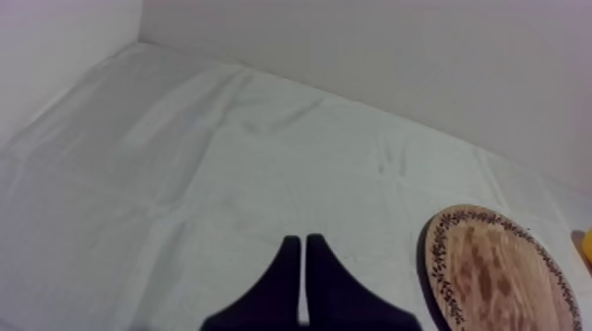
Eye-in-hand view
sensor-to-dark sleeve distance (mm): dark sleeve not visible
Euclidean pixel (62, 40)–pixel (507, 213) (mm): 783
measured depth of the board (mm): 363
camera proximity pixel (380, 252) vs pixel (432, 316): pixel (432, 316)
